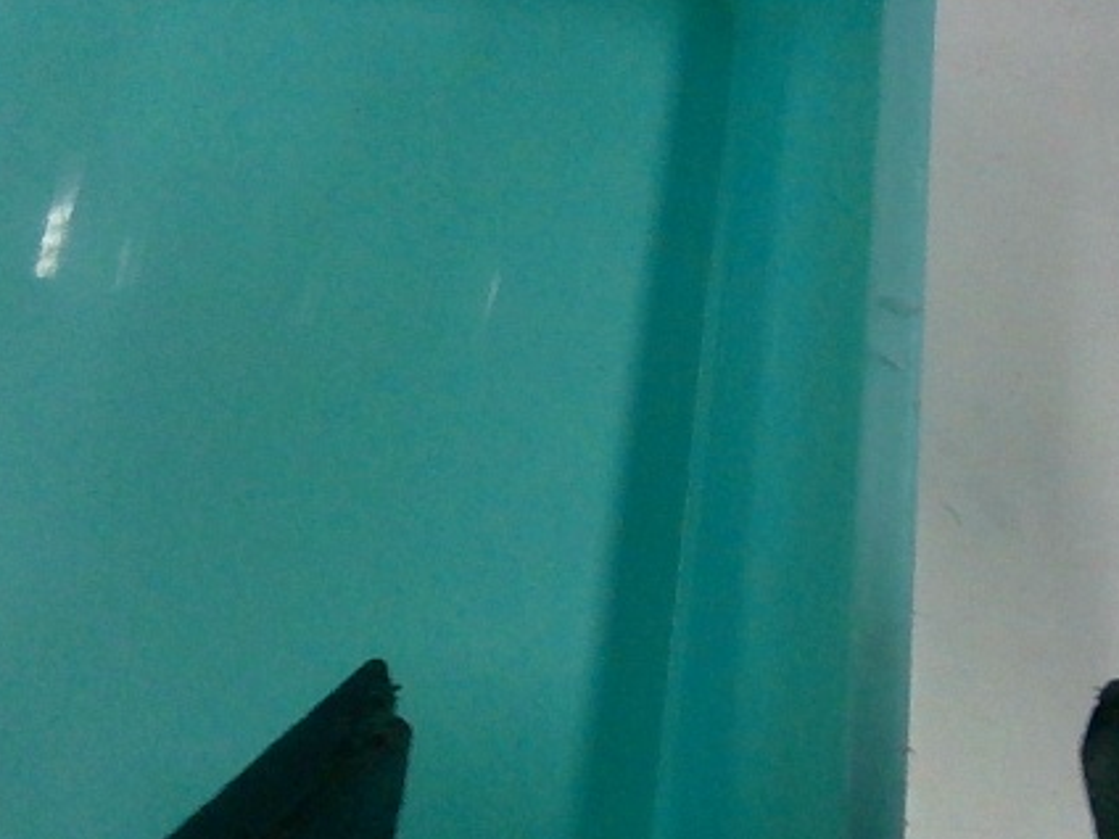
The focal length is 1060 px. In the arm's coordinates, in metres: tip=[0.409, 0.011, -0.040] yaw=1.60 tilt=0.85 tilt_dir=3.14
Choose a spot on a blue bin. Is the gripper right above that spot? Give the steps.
Blue bin: at (352, 230)
Where the gripper would land: (693, 734)
Error right in the image ≈ -0.059 m
Error up in the image ≈ 0.084 m
Image right, in the arm's axes = (cos(yaw), sin(yaw)) = (cos(1.60), sin(1.60)) = (-0.029, 1.000)
Image up, in the arm's axes = (-sin(yaw), cos(yaw)) = (-1.000, -0.029)
Move = error right × image right + error up × image up = -0.059 × (-0.029, 1.000) + 0.084 × (-1.000, -0.029) = (-0.082, -0.061) m
New position = tip + move = (0.409, 0.011) + (-0.082, -0.061) = (0.327, -0.050) m
Length of the move = √((-0.082)² + (-0.061)²) = 0.102 m
Lined up (within 0.02 m)? 0.102 ≥ 0.02, so no
